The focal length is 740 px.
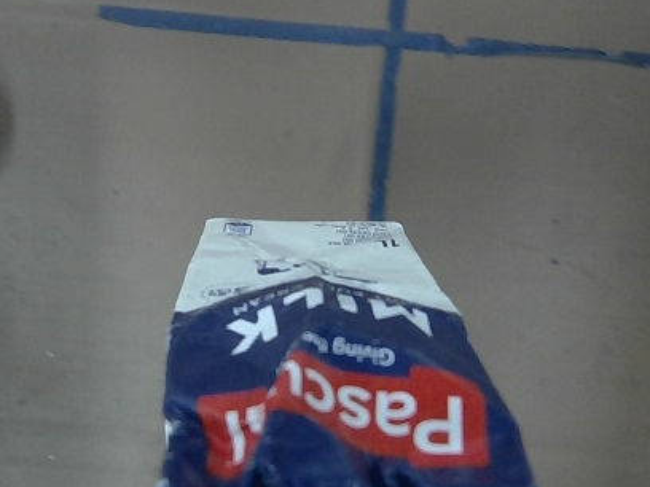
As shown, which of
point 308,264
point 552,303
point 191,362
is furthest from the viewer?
point 552,303

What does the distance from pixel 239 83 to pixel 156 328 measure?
153mm

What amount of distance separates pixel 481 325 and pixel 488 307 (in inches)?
0.45

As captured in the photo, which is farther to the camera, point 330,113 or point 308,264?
point 330,113

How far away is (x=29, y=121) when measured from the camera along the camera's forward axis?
0.412m

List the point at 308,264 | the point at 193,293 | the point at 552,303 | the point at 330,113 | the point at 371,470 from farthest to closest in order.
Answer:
the point at 552,303 > the point at 330,113 > the point at 308,264 > the point at 193,293 > the point at 371,470

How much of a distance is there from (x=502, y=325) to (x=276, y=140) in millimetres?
176

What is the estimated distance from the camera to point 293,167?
42.8 centimetres

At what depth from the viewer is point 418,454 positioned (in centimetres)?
11.7

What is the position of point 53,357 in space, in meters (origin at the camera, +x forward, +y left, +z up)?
(0.433, 0.163, -0.069)

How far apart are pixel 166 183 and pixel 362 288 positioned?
27.6 centimetres

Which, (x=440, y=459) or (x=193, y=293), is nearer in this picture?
(x=440, y=459)

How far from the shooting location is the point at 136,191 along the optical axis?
42.3 centimetres

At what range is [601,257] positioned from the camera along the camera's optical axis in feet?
1.484

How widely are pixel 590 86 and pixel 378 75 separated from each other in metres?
0.123

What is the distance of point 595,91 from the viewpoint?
0.437 m

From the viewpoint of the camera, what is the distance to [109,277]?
429mm

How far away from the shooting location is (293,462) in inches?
4.36

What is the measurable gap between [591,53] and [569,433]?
0.230 meters

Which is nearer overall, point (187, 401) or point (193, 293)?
point (187, 401)

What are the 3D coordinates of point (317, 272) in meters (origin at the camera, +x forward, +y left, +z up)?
(0.191, 0.002, -0.008)

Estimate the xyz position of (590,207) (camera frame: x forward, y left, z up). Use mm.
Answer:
(447, -156, 21)

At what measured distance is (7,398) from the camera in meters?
0.434
